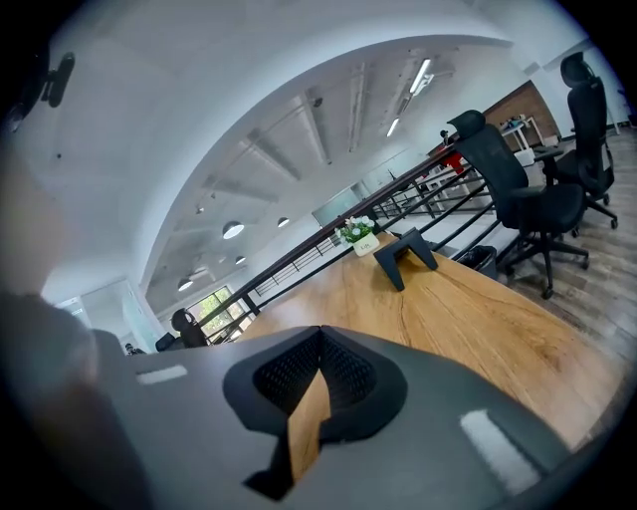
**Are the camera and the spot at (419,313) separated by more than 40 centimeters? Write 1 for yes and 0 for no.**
0

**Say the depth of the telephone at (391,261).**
Measured from the camera, the telephone at (391,261) is 33.4 centimeters away.

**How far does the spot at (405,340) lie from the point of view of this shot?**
Relative to the camera, the spot at (405,340) sits at a depth of 20.4 centimeters.

